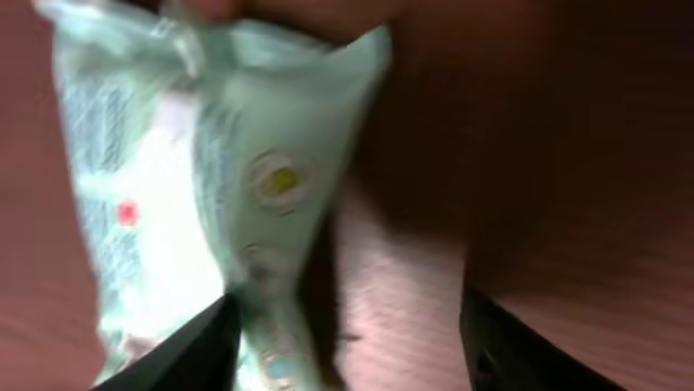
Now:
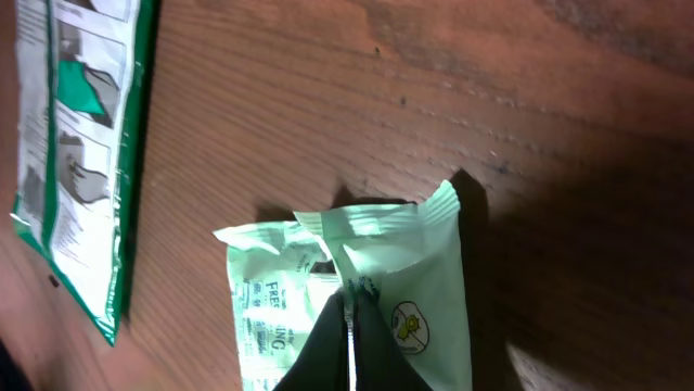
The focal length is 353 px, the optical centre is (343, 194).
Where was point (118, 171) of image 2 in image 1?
out of view
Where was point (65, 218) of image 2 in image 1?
out of view
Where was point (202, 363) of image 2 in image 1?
[55, 288]
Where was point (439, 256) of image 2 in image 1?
moved
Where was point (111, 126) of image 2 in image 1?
out of view
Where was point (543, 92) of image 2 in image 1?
out of view
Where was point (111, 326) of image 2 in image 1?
out of view
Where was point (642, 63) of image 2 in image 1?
out of view
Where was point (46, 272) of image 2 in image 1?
out of view
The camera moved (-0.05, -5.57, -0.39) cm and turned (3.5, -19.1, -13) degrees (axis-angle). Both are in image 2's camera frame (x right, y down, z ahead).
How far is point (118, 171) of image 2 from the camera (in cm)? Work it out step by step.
In image 1: out of view, so can't triangulate
Estimated depth ~ 16.5 cm
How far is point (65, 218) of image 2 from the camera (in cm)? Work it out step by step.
In image 1: out of view, so can't triangulate
Estimated depth ~ 19.6 cm
